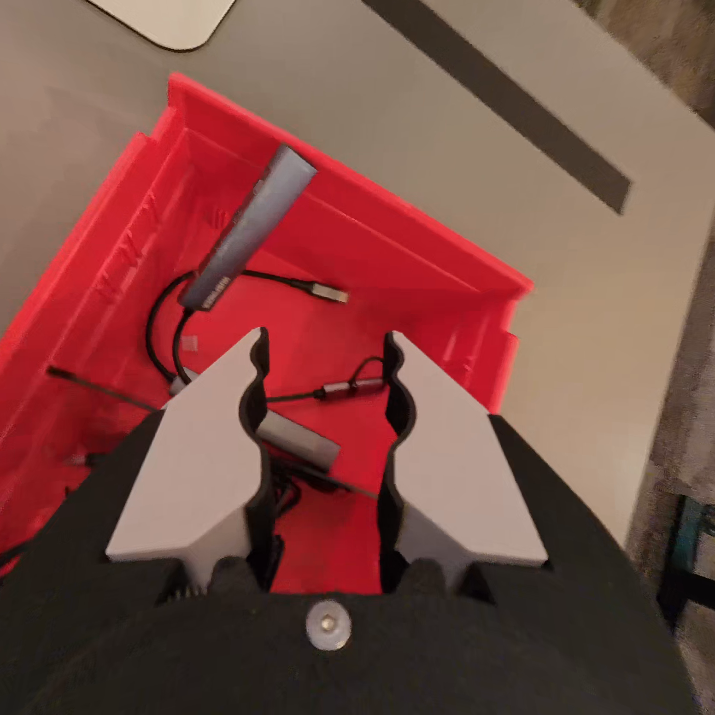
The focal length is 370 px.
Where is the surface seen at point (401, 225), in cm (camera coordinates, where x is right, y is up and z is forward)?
(2.3, 7.2, 20.8)

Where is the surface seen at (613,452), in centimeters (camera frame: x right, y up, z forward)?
(23.5, -8.8, 36.4)

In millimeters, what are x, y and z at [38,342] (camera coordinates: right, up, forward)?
(-131, 6, 141)

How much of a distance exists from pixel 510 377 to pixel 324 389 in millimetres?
175

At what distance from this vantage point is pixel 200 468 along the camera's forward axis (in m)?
0.074

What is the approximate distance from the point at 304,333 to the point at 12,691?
0.787 feet

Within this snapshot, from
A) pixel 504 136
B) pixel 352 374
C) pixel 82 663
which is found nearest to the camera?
pixel 82 663

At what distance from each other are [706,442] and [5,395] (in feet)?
6.433

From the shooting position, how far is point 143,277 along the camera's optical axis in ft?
0.671

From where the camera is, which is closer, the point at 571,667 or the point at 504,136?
the point at 571,667

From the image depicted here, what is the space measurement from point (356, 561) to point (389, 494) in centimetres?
19.3

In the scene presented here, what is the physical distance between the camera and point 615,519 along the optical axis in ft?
1.161

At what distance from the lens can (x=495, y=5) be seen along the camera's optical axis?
394 mm

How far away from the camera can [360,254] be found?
24.1 centimetres

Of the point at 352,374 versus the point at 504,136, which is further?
the point at 504,136

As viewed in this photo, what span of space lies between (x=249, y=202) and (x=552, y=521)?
179mm

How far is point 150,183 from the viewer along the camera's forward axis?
176mm

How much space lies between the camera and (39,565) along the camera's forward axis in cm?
5.4

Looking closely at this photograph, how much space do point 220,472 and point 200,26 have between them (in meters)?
0.354

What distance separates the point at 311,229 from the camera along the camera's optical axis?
0.232 metres

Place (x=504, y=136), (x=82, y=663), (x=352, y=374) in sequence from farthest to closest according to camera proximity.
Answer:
(x=504, y=136)
(x=352, y=374)
(x=82, y=663)

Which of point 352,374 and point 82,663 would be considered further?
point 352,374

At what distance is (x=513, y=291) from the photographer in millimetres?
226
